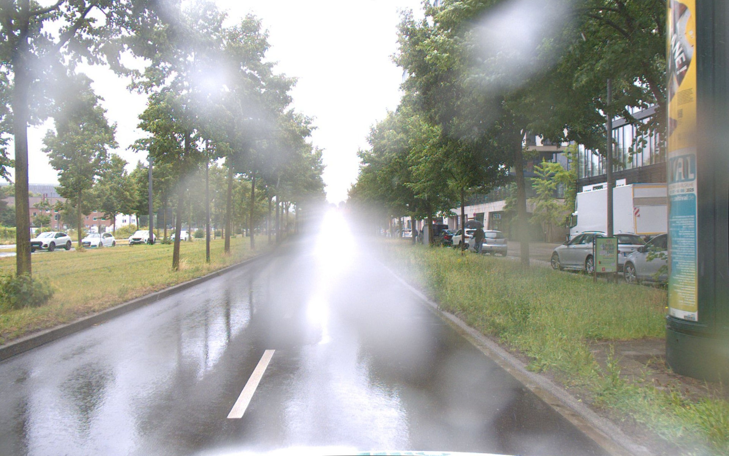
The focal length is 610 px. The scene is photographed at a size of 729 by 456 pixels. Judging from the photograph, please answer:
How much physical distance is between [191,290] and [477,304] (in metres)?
7.94

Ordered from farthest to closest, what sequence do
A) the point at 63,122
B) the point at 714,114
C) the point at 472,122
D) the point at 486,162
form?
the point at 486,162 → the point at 472,122 → the point at 63,122 → the point at 714,114

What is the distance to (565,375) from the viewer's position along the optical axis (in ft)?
20.8

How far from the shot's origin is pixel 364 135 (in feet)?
133

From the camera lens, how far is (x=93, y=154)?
38426mm

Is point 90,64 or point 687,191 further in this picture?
point 90,64

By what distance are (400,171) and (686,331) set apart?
3276 cm

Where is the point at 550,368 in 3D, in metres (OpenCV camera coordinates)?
(1.95, 1.49, 6.63)

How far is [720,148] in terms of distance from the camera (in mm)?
6004

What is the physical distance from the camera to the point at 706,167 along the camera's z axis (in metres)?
6.19

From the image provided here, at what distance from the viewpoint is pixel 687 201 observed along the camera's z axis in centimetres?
639

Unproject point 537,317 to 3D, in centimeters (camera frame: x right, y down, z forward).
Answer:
(250, 132, 918)

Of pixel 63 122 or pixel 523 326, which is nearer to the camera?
pixel 523 326

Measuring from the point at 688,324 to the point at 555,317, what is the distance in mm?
2970

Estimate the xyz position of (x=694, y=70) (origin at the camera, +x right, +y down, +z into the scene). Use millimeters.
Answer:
(3322, -1497, 6280)

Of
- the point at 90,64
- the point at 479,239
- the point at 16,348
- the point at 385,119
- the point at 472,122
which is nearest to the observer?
the point at 16,348

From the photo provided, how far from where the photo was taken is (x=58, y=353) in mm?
8056

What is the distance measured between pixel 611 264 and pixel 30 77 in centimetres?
1377

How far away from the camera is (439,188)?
124ft

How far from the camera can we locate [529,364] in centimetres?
721

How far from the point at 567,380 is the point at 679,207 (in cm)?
218

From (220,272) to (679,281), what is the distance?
54.0ft

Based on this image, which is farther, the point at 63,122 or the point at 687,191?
the point at 63,122
